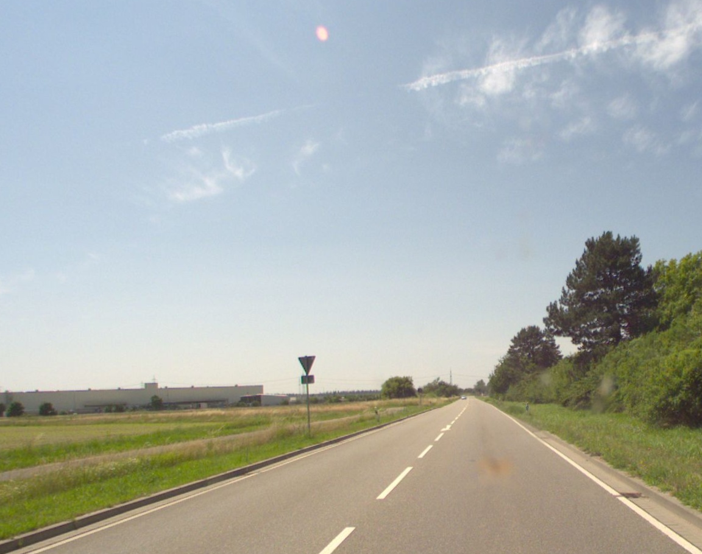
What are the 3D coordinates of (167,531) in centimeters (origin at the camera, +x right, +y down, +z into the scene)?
(-236, 331, 803)

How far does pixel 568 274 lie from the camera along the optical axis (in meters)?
44.0

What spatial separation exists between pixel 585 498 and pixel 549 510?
1026mm

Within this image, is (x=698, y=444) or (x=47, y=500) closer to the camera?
(x=47, y=500)

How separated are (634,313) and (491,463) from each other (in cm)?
3567

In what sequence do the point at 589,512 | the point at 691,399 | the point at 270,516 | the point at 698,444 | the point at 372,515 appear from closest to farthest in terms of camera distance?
the point at 589,512 → the point at 372,515 → the point at 270,516 → the point at 698,444 → the point at 691,399

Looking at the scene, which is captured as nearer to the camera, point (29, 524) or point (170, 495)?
point (29, 524)

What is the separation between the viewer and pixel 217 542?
268 inches

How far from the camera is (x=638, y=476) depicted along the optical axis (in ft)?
28.2

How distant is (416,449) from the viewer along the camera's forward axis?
1699 centimetres

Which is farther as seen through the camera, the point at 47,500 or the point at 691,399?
the point at 691,399

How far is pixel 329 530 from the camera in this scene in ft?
22.0

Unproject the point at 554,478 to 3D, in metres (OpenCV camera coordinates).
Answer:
(3.60, 3.49, 9.66)

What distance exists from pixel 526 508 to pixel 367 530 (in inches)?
86.2

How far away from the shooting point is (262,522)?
7844mm

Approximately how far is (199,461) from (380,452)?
4830 mm

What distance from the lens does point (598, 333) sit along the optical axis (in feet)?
124

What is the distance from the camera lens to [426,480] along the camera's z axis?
34.3 ft

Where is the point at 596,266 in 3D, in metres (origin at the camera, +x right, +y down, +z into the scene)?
(17.43, -0.96, 40.14)

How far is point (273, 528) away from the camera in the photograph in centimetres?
734

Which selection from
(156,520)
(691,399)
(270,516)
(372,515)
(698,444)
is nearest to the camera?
(372,515)

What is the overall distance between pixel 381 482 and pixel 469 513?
3598mm

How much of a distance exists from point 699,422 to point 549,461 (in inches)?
332
